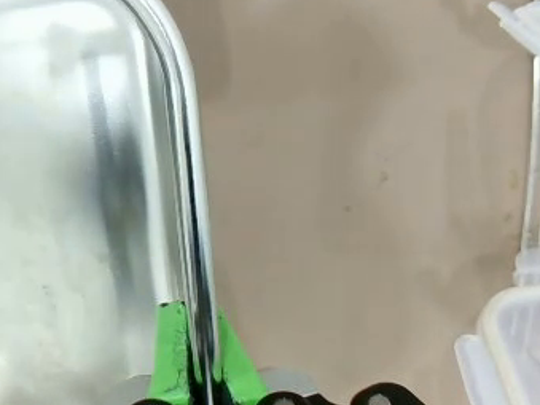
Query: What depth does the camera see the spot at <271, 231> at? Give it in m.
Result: Estimated at 0.312 m.
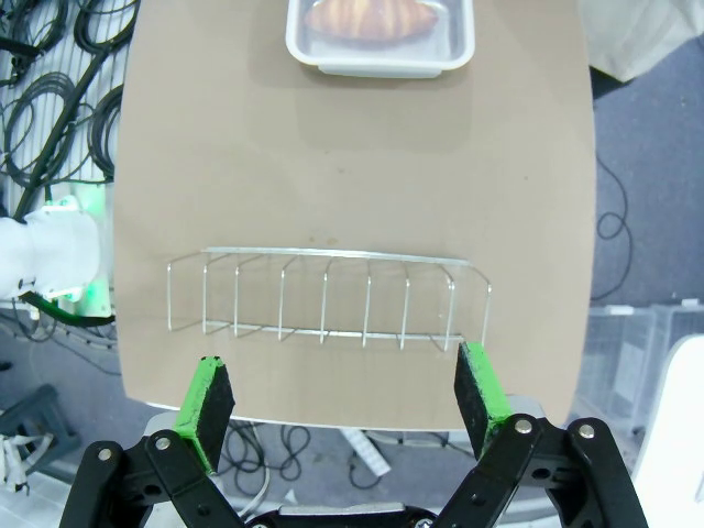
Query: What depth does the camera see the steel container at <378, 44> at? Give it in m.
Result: Estimated at 0.390 m.
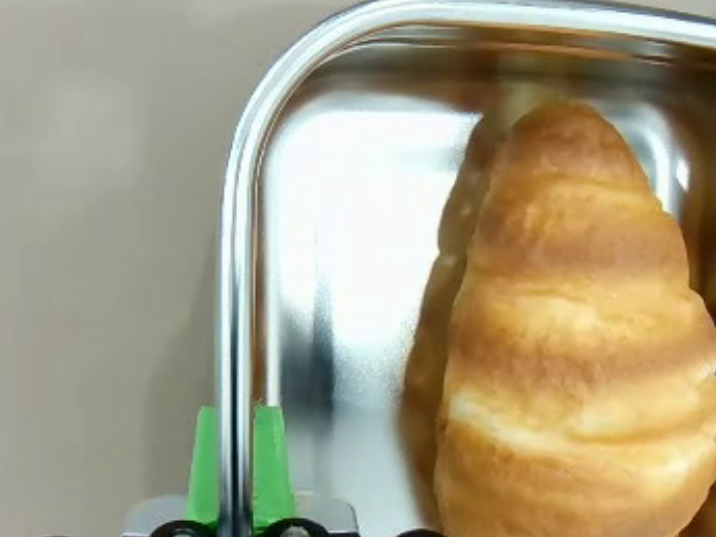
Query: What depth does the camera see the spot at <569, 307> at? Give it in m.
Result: Estimated at 0.142 m.
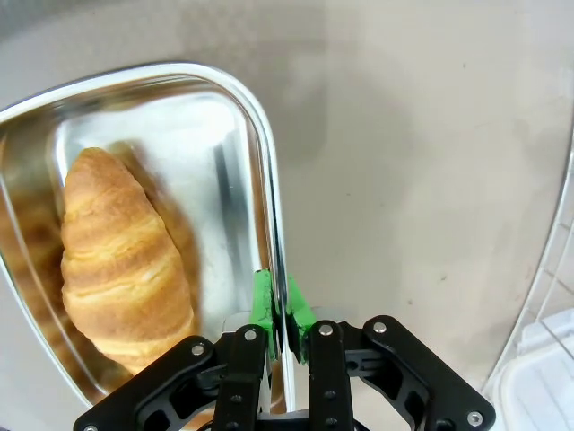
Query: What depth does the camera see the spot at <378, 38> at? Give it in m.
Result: Estimated at 0.129 m.
